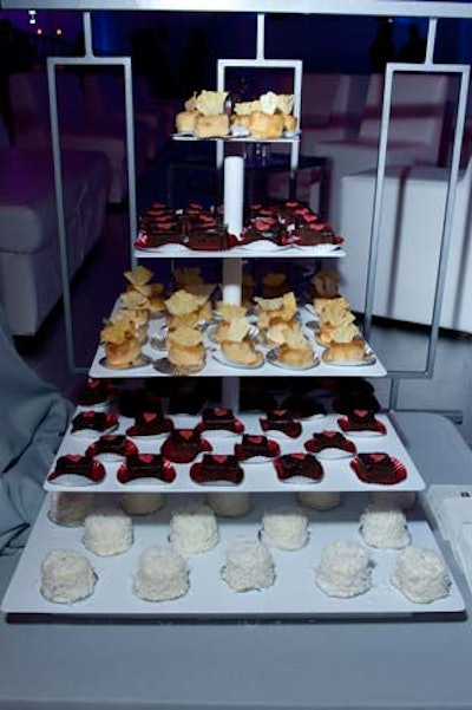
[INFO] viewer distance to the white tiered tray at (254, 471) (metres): 1.248
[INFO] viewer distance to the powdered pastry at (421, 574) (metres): 1.198
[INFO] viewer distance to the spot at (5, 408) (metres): 1.478
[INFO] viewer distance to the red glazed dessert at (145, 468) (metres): 1.223
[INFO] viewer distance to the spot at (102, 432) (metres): 1.309
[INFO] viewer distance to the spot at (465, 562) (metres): 1.304
